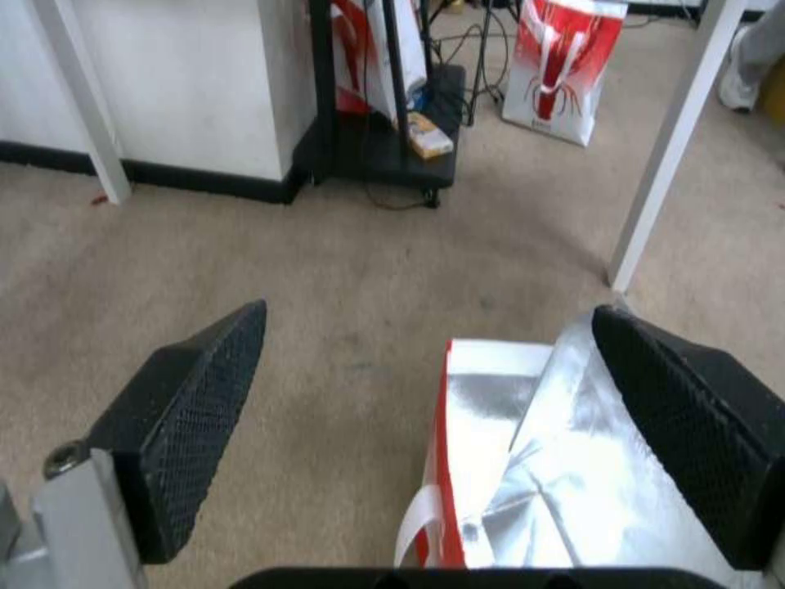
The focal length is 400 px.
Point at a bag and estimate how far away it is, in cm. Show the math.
Position in the image: (568, 38)
Endpoints: (515, 49), (602, 74)
Span in the image = sqrt((602 - 515)^2 + (74 - 49)^2) = 91 px
Physical span ≈ 26.4 cm
Distance = focal length * physical span / span in the image = 400 * 26.4 / 91 = 116.0 cm
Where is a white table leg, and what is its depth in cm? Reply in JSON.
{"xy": [677, 128], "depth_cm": 65.9}
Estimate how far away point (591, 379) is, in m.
0.398
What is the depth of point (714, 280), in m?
0.880
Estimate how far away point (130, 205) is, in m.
0.995
